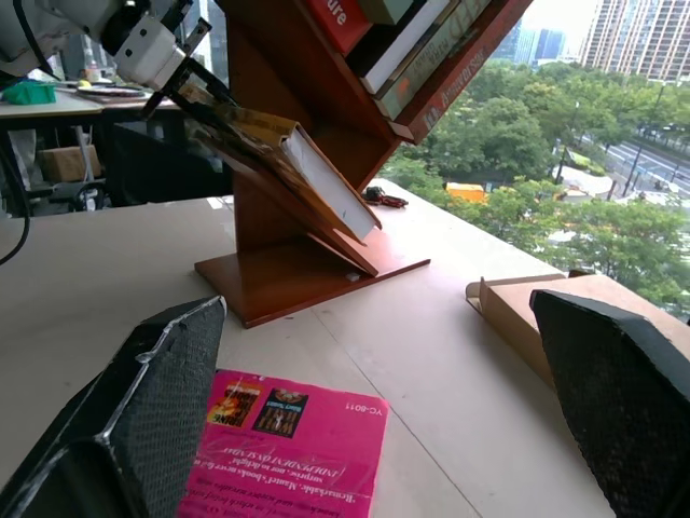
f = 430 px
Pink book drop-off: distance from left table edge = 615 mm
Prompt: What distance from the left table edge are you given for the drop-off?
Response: 615 mm

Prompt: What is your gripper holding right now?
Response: My gripper isn't holding anything.

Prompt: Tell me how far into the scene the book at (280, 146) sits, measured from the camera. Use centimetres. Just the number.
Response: 34.8

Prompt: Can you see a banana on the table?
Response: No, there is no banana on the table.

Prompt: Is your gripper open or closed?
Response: My gripper is open, with its two black fingers wide apart.

